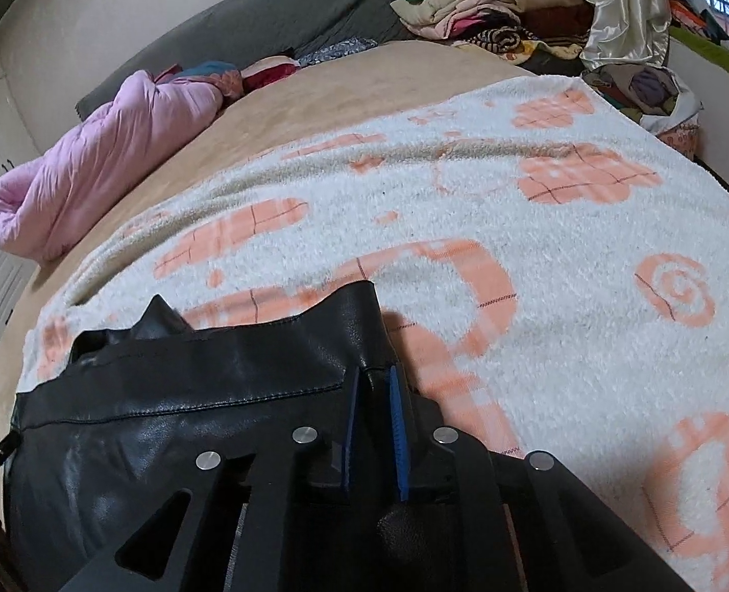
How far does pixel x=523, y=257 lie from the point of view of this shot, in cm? 16.6
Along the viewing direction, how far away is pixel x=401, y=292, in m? 0.174
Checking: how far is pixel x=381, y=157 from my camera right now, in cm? 28.3
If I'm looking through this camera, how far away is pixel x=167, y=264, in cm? 27.9
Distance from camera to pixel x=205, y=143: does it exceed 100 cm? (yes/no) No
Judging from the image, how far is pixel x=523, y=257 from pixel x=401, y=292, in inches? 3.0
